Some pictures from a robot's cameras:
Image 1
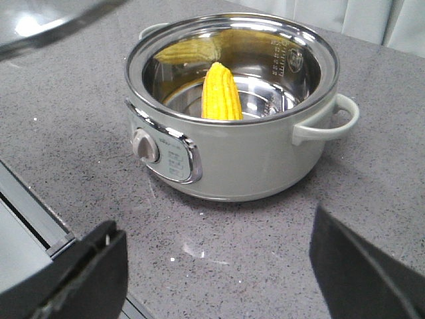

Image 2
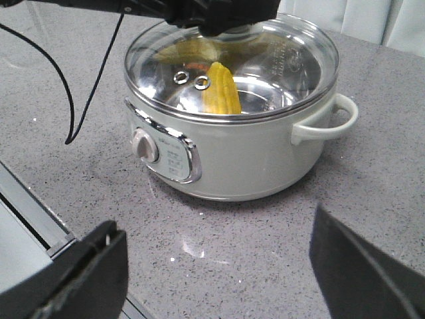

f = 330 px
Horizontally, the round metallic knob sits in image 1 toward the left.
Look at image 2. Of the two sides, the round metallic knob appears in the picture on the left.
